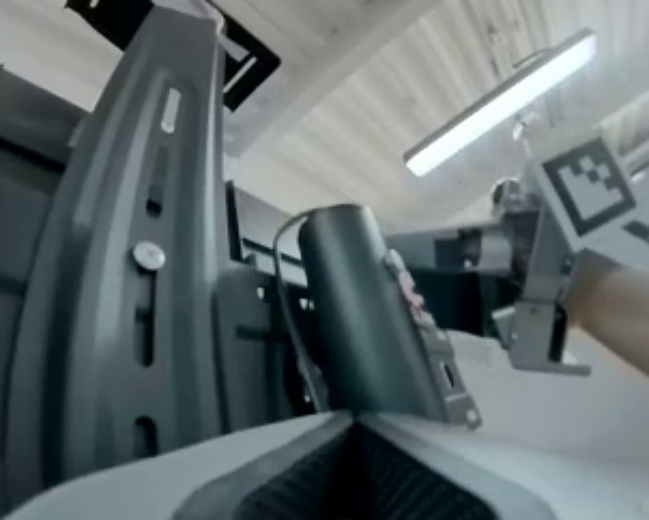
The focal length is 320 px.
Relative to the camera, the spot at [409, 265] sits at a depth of 22.0 centimetres.
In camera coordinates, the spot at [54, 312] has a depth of 7.8 centimetres.
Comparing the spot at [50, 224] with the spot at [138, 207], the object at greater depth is the spot at [138, 207].
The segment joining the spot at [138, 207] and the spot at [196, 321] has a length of 5.1 centimetres.
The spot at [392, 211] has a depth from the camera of 272.7 centimetres.
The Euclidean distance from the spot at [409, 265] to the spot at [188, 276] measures 15.0 centimetres.
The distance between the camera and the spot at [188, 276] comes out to 12.2 centimetres.
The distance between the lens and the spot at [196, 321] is 11.5 centimetres.
